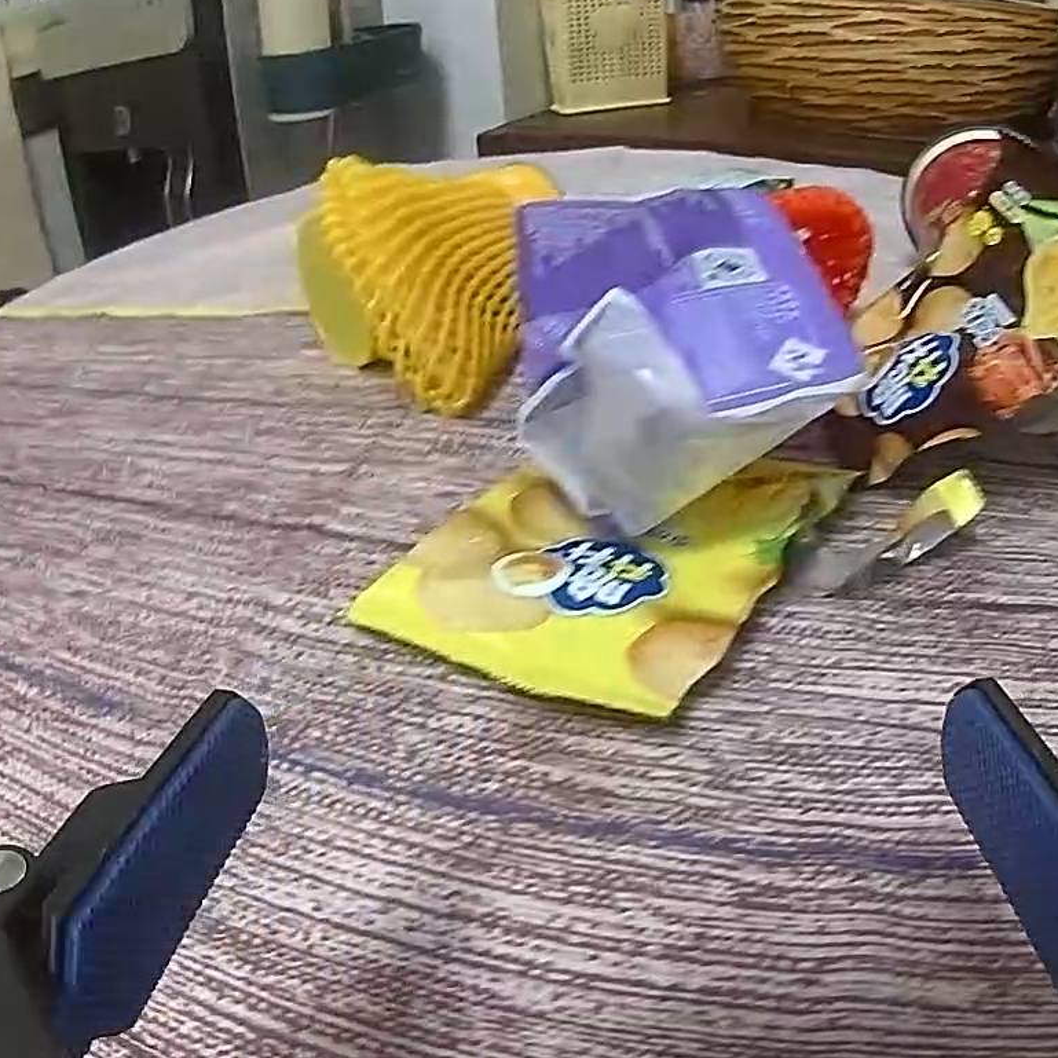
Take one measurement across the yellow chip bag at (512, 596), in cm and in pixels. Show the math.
True size ≈ 11.4 cm
Opposite edges: (352, 603), (771, 586)
Size in pixels = sqrt((771 - 352)^2 + (603 - 586)^2) = 419 px
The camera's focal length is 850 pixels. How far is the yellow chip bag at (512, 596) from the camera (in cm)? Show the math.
Depth = focal length * true size / size in pixels = 850 * 11.4 / 419 = 23.1 cm
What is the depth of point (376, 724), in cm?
19.7
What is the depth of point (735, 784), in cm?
18.0
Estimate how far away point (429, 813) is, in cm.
17.5
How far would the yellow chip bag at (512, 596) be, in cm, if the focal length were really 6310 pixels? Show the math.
Depth = focal length * true size / size in pixels = 6310 * 11.4 / 419 = 171.7 cm
